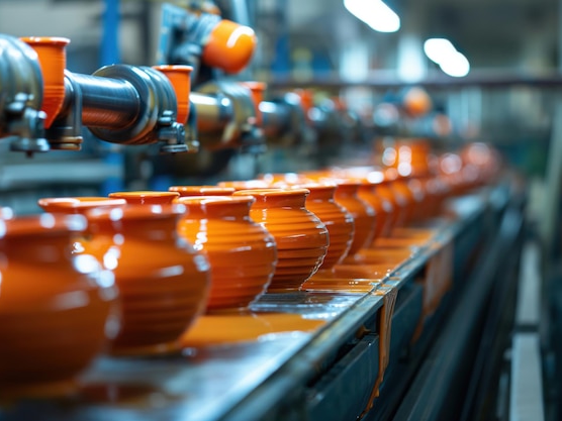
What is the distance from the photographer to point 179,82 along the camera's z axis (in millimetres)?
2491

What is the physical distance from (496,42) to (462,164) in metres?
16.3

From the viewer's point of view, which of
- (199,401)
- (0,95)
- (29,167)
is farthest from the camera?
(29,167)

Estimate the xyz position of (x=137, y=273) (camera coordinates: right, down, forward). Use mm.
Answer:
(-186, 81, 1361)

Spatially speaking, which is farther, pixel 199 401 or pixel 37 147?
pixel 37 147

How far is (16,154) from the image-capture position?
8465 mm

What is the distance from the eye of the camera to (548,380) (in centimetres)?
413

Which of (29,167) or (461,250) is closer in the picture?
(461,250)

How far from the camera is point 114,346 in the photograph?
56.0 inches

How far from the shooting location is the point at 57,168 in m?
8.35

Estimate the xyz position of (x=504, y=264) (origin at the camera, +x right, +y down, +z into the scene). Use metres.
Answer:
(1.59, 0.38, 7.45)

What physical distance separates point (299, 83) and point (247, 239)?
228 inches

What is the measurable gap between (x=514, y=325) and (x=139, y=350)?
3796 millimetres

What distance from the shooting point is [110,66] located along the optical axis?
229 centimetres

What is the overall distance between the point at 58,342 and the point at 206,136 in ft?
6.91

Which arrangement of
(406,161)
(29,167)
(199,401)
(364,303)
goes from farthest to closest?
1. (29,167)
2. (406,161)
3. (364,303)
4. (199,401)

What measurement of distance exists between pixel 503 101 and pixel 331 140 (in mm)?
19050

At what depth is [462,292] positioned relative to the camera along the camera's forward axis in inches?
185

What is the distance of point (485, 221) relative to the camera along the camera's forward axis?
7.10 meters

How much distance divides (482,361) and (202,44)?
187 centimetres

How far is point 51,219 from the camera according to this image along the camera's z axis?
1248 mm

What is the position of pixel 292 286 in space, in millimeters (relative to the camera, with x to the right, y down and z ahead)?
(23, 152, 2096)
